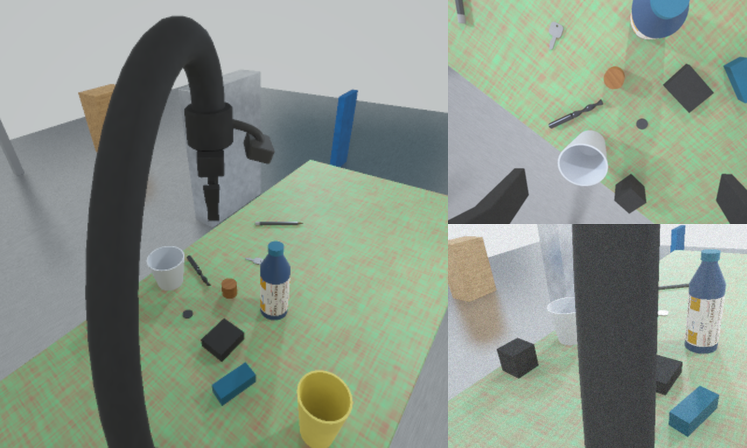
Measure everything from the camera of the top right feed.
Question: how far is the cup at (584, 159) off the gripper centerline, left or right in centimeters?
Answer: 8.0 cm to the left

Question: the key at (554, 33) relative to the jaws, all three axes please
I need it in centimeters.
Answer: 11.8 cm to the left, 9.8 cm up, 25.8 cm forward

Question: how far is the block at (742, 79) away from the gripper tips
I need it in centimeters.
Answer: 30.9 cm

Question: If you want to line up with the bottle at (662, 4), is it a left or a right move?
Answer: right

